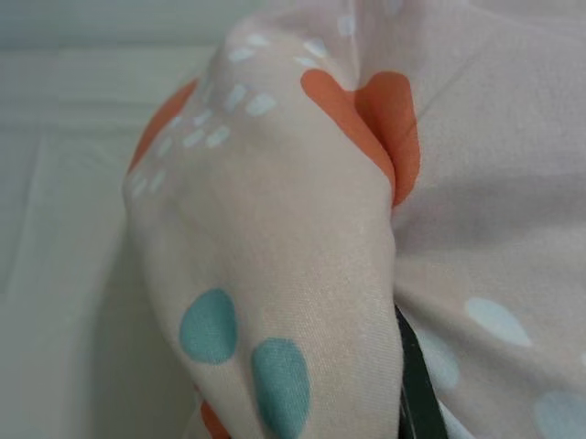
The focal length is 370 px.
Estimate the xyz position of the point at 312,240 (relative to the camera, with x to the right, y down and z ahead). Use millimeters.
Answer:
(3, 5, 76)

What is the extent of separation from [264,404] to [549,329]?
0.06m

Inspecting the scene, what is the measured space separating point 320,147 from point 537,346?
64mm

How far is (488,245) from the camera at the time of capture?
88 millimetres

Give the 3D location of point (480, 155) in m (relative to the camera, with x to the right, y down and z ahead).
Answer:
(0.046, -0.015, 0.092)

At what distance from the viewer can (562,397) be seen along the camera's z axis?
0.07 m

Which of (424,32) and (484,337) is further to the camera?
(424,32)

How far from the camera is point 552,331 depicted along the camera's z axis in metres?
0.08

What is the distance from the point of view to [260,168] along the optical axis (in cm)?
9.3

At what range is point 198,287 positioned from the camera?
0.08 meters

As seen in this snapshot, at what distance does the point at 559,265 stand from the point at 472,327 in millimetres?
27

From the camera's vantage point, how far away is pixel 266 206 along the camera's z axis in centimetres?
8.3

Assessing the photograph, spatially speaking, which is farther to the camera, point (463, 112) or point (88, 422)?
point (88, 422)

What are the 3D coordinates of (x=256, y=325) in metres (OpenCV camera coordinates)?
(-0.007, 0.020, 0.068)

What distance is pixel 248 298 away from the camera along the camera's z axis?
0.07 m

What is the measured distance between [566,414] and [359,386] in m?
0.04

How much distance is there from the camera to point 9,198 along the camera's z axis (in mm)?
383

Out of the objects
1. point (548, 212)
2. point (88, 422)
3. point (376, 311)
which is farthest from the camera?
point (88, 422)

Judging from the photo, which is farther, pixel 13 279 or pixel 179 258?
pixel 13 279

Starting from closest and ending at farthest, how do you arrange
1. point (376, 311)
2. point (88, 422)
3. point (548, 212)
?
point (376, 311), point (548, 212), point (88, 422)

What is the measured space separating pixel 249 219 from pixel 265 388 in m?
0.03

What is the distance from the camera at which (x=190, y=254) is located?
0.08m
